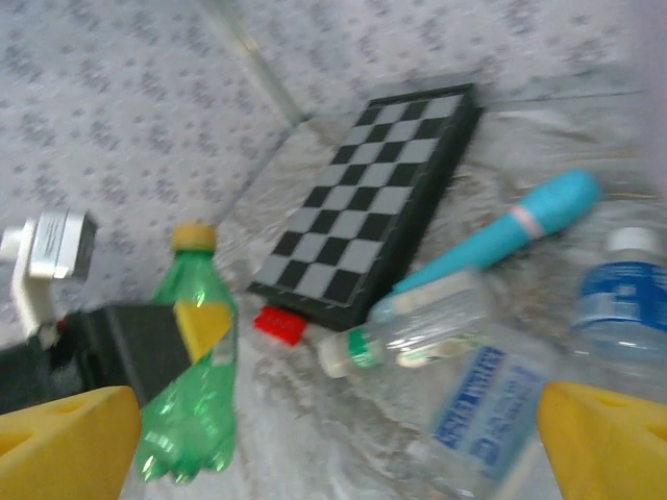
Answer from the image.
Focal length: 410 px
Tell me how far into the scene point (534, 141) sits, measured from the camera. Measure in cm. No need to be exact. approximately 47 centimetres
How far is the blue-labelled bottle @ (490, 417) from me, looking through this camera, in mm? approximately 265 millimetres
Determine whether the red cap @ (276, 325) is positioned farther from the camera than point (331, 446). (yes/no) yes
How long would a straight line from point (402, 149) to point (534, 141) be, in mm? approximately 152 millimetres
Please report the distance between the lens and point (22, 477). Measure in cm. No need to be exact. approximately 6 centimetres
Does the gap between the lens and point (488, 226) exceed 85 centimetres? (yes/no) no
